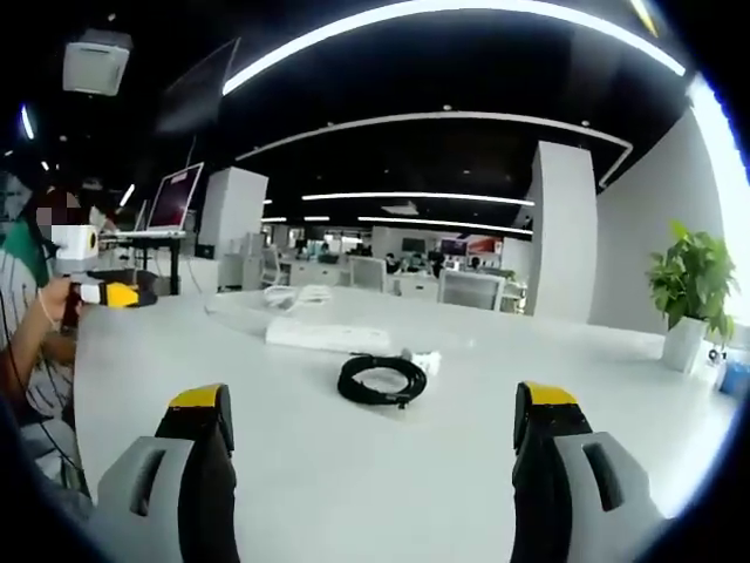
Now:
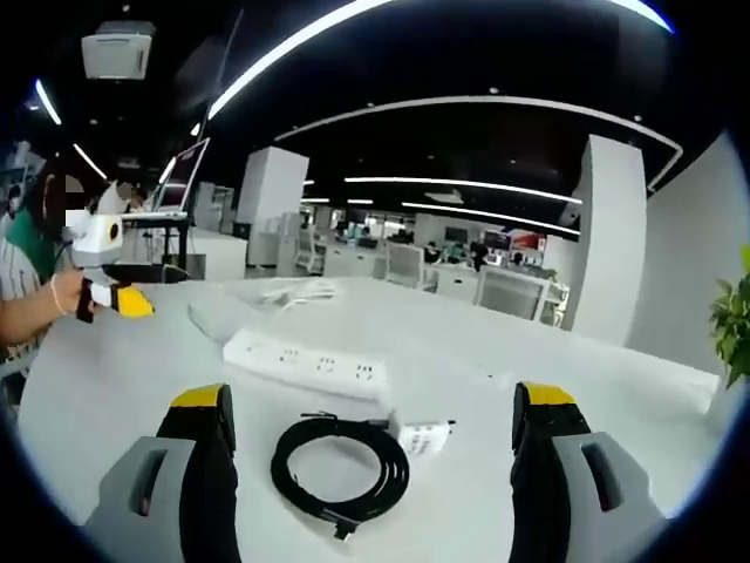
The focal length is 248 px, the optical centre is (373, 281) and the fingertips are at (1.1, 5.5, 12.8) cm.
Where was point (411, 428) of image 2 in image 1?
[418, 354]
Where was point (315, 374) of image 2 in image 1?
[340, 340]
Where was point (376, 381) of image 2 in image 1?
[383, 342]
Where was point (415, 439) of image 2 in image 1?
[421, 361]
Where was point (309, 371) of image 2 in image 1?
[336, 338]
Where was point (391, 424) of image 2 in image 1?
[404, 356]
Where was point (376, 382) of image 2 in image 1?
[383, 343]
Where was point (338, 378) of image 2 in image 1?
[356, 341]
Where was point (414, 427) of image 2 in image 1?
[419, 354]
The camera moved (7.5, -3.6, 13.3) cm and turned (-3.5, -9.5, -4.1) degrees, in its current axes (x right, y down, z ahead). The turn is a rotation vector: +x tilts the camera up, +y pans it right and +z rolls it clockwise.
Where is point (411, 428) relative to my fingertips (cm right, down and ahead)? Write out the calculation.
Same point in image 1: (418, 354)
Lens distortion: too large to triangulate
Depth by eye ≈ 17.7 cm
Right of the camera ≈ 3.2 cm
Down from the camera ≈ 12.1 cm
Offset = (right, down, depth) − fingertips = (3.2, 12.1, 17.7) − (1.1, 5.5, 12.8) = (2.1, 6.6, 4.9) cm
Is that point where the fingertips would close? no
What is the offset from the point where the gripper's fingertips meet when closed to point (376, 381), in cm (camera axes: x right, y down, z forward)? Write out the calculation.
Same point in image 1: (383, 342)
Lens distortion: too large to triangulate
Depth by eye ≈ 26.6 cm
Right of the camera ≈ 0.4 cm
Down from the camera ≈ 11.4 cm
Offset = (right, down, depth) − fingertips = (0.4, 11.4, 26.6) − (1.1, 5.5, 12.8) = (-0.7, 5.9, 13.8) cm
Is that point where the fingertips would close? no
